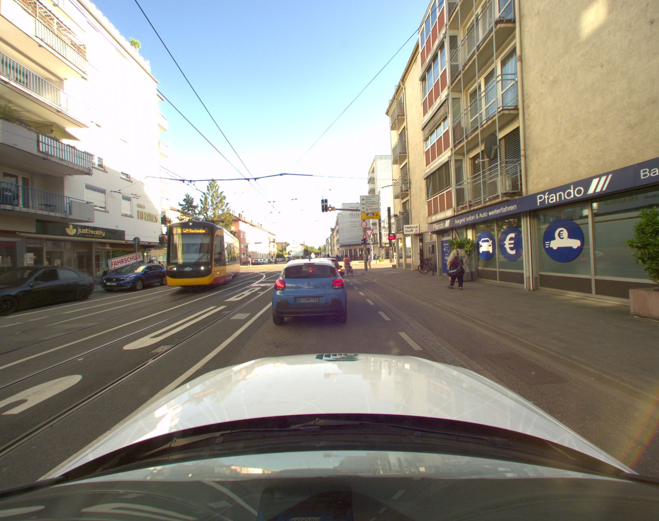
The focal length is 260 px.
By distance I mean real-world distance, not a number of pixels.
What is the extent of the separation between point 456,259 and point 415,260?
9.85 metres

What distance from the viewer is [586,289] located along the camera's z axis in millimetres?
6544

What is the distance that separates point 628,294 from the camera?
4804mm

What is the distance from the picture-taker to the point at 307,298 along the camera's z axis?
18.5 ft

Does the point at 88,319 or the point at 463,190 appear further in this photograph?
the point at 463,190

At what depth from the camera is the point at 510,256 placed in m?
9.18

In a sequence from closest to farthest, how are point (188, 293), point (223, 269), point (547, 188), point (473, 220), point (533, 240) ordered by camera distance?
1. point (547, 188)
2. point (533, 240)
3. point (473, 220)
4. point (188, 293)
5. point (223, 269)

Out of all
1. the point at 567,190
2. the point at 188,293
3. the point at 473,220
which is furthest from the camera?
the point at 188,293

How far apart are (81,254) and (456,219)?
23922 mm

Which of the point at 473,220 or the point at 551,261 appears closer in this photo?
the point at 551,261

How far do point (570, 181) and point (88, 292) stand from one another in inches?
748

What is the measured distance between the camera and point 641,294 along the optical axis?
4.61 m

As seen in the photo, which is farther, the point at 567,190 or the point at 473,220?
the point at 473,220

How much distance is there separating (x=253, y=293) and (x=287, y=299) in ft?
20.8

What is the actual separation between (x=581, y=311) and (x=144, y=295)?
51.8 ft

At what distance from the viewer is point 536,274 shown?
8020 mm

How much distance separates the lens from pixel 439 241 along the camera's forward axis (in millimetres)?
14541

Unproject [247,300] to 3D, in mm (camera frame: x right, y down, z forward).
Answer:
(-2972, 1425, 9653)

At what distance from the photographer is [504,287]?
29.1 feet

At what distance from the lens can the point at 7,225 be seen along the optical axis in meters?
12.7

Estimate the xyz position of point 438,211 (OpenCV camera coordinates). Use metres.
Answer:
(5.53, -2.45, 13.05)

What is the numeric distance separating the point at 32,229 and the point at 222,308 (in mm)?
13624

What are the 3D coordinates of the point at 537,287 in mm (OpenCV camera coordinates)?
(6455, 836, 8019)
